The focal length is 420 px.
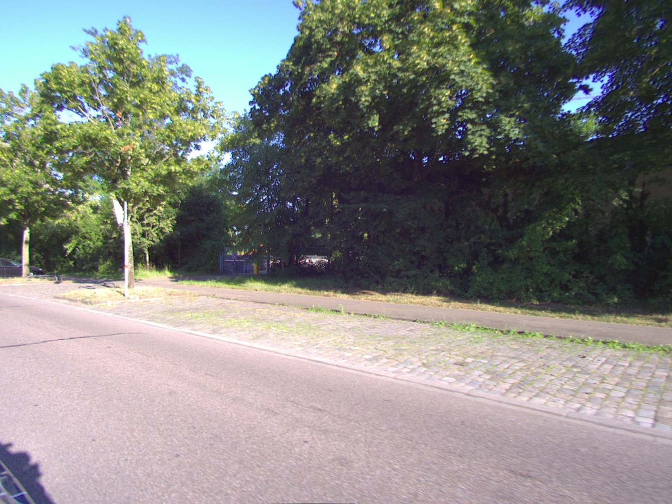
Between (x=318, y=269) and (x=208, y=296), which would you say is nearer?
(x=208, y=296)

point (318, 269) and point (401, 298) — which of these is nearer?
point (401, 298)

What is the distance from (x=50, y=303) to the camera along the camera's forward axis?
48.8 ft

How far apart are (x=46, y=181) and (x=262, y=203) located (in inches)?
518

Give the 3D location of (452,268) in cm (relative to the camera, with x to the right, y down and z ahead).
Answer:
(448, 62, 1643)

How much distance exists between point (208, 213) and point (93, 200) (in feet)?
38.1

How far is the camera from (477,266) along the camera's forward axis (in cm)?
1589

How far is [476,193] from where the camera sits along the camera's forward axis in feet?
62.8

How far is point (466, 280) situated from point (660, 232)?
18.4 feet

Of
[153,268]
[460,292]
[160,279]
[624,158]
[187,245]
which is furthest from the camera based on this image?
[187,245]

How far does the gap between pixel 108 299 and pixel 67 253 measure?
79.1 feet

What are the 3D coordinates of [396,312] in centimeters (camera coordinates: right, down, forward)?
(167, 163, 1169)

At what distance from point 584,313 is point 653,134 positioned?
621 cm

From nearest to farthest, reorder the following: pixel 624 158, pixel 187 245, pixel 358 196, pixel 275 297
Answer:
pixel 624 158, pixel 275 297, pixel 358 196, pixel 187 245

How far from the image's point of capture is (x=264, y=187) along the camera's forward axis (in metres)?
22.1

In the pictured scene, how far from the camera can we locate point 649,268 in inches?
499

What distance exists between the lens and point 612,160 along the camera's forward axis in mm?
12070

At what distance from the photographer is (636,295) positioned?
1165cm

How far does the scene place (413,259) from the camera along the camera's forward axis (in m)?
15.6

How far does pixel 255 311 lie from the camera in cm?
1206

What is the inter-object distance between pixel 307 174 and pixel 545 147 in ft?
26.7

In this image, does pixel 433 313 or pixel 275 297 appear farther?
pixel 275 297

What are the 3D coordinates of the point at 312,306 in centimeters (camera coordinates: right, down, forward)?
(-75, 166, 1296)
